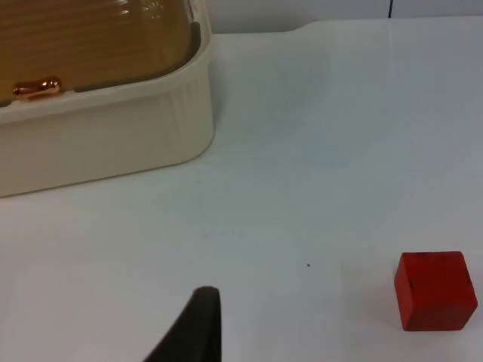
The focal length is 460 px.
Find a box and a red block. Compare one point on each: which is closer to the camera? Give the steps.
Box: pixel (106, 143), depth ≈ 50.0 cm
Red block: pixel (436, 290), depth ≈ 36.7 cm
Compare the depths: 36.7 < 50.0
Closer to the camera: red block
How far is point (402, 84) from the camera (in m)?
0.609
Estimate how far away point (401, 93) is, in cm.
59.7
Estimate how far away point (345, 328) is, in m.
0.402
